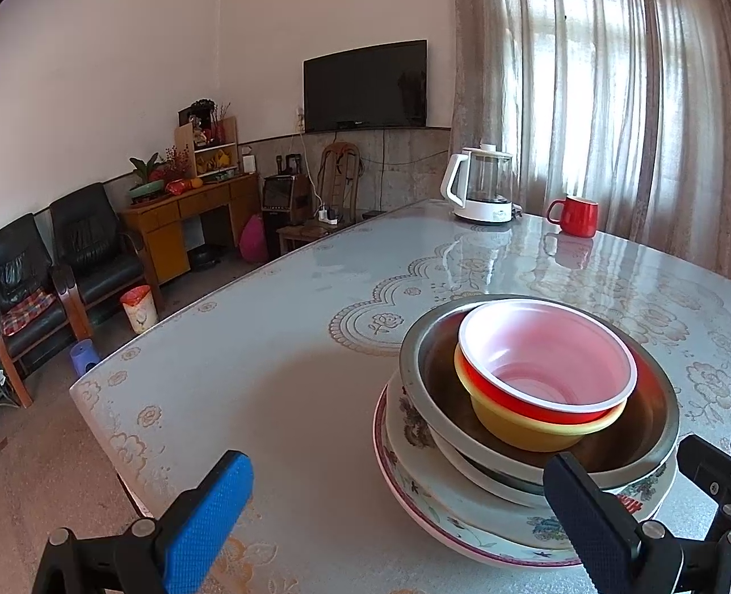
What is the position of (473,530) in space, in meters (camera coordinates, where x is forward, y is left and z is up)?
(0.126, -0.047, -0.104)

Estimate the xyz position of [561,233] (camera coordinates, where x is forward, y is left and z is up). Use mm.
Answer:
(701, -440, 160)

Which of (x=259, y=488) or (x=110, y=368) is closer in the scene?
(x=259, y=488)

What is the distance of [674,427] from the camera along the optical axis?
0.122 m

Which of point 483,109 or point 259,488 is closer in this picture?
point 259,488

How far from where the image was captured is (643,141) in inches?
49.11

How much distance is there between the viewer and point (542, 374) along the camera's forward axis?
0.752 ft

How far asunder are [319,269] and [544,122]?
67.77 inches

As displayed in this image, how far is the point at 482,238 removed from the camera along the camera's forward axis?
64.0 centimetres

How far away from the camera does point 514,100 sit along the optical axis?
5.247 feet

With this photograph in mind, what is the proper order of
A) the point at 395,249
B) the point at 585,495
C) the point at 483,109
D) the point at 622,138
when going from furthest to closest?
the point at 483,109
the point at 622,138
the point at 395,249
the point at 585,495

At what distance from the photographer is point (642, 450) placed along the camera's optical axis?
12.3 cm

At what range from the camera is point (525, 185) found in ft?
5.784

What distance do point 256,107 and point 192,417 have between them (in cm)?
312.0

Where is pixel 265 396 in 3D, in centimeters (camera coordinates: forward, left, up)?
(27.2, 8.4, -8.0)

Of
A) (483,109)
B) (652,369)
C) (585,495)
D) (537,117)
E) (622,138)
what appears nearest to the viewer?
(585,495)

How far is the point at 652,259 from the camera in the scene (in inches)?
23.23

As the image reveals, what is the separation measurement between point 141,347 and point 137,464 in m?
0.188

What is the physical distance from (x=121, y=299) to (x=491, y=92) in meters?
2.653

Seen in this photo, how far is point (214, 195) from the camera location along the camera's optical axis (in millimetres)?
2622

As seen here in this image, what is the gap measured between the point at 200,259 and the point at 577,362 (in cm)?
311.8

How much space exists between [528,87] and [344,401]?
6.467 ft

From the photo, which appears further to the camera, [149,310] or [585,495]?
[149,310]
